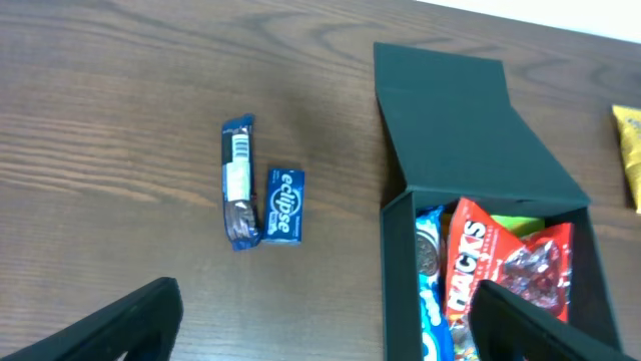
Fingertips to the box at (468,151), what's the distance? Reply in plain English.

31.5 cm in a straight line.

